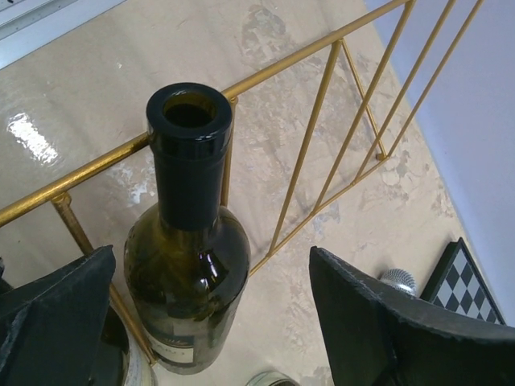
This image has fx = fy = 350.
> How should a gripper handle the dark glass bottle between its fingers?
Grip it firmly but gently, since glass can slip or break.
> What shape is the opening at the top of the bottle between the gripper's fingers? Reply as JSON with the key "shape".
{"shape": "round"}
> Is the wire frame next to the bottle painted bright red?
No, the wire frame is gold-coloured.
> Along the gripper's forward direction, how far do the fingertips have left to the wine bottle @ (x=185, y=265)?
0.2 inches.
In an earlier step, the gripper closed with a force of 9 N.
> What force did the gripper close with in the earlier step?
9 N
